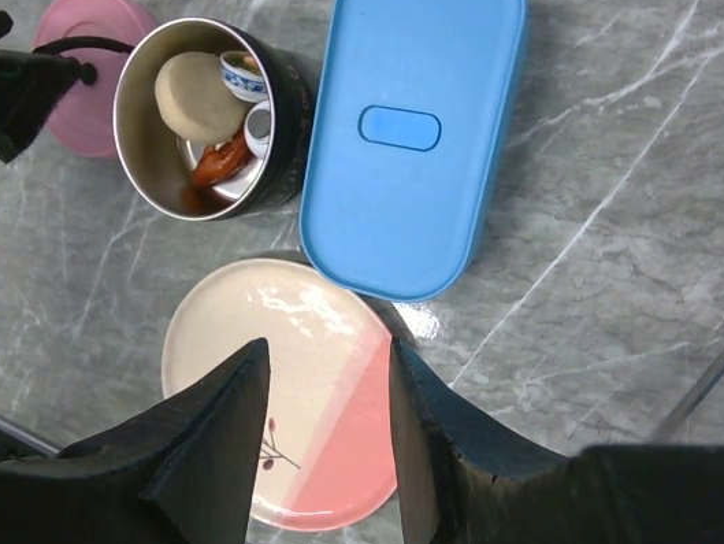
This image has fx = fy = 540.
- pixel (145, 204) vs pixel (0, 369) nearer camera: Pixel (145, 204).
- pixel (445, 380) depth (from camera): 0.36 metres.
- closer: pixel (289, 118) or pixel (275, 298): Pixel (289, 118).
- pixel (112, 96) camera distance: 0.40 metres.
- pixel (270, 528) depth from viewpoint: 0.43 metres.
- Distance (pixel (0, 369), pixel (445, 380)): 0.45 metres.
